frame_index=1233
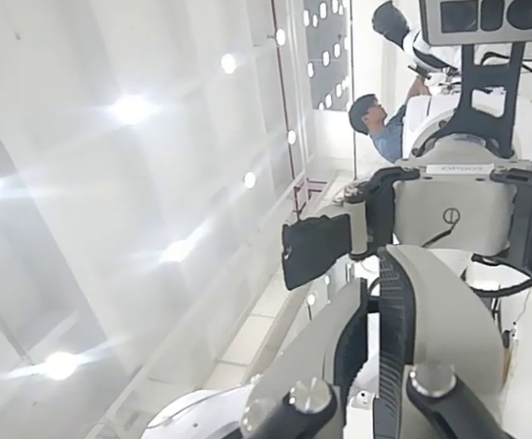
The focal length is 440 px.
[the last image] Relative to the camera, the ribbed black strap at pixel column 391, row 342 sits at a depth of 10cm.
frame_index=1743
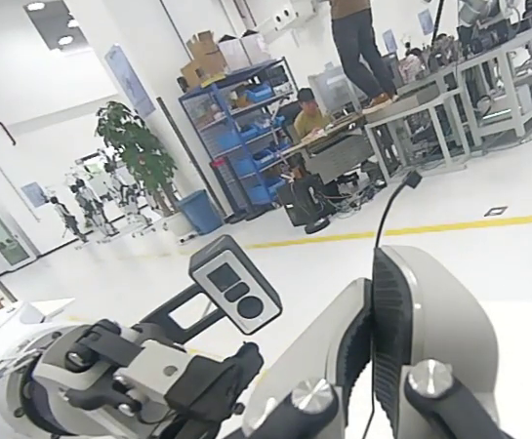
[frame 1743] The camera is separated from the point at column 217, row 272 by 31cm.
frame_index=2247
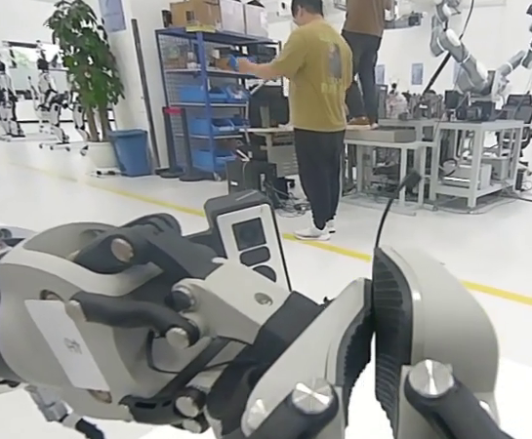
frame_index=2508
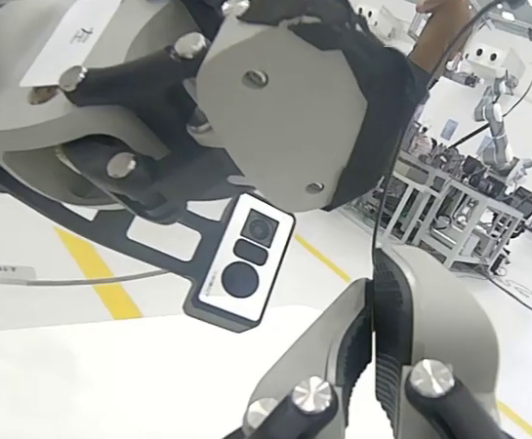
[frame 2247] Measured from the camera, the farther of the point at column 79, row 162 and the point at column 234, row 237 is the point at column 79, row 162.
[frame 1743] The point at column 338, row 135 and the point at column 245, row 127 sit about 138cm from each other.
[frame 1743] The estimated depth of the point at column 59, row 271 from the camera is 662cm.
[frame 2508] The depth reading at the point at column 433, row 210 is 380cm.
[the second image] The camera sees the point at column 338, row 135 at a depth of 423cm.
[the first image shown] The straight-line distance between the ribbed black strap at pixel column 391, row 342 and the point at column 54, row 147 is 443cm.
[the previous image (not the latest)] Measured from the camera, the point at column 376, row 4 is 360cm away.
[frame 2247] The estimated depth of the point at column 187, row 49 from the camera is 504cm.
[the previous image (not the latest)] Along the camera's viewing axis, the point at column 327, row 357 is 9cm out.
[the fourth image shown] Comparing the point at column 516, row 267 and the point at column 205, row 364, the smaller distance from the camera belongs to the point at column 205, row 364.
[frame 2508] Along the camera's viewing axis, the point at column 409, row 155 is 403cm out.
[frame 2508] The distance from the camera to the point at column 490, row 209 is 383cm.
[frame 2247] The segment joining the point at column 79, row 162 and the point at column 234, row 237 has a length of 638cm.
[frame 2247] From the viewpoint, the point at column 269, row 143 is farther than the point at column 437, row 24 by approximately 57cm.
